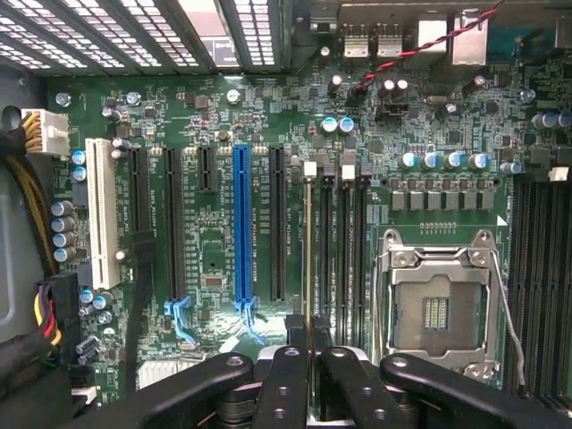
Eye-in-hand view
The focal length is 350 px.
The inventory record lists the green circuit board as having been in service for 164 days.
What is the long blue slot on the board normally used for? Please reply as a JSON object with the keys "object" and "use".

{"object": "long blue slot", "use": "connecting an expansion card to the computer"}

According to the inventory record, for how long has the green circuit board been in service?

164 days.

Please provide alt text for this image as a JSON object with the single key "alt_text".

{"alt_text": "A black gripper reaching over a green computer motherboard inside a metal case, with several slots and a processor socket visible."}

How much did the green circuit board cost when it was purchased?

The purchase price of the board cannot be determined from the photo.

Is point (80, 33) further back in the scene than point (154, 245)? (yes/no)

no

